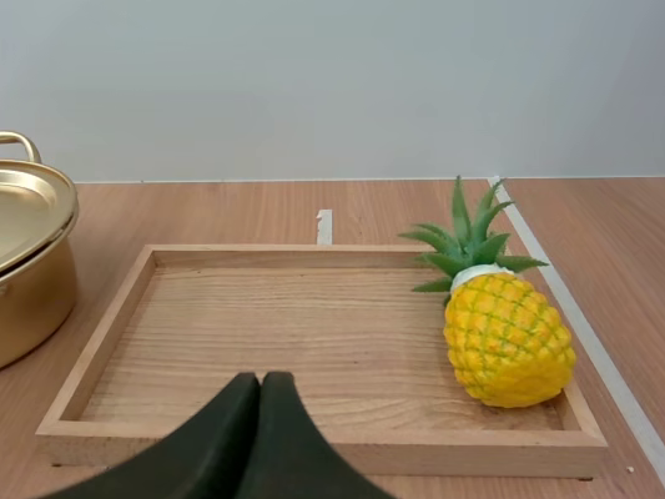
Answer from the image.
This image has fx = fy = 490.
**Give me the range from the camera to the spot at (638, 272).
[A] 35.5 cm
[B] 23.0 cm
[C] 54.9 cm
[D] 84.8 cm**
[A]

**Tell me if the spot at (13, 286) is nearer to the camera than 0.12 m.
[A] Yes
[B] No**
[B]

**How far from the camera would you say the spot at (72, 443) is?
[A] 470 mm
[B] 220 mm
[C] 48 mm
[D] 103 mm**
[B]

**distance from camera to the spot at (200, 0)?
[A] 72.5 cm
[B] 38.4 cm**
[B]

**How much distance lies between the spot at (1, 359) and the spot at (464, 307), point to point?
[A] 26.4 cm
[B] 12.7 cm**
[A]

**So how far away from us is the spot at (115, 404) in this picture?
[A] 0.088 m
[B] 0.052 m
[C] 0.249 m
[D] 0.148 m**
[C]

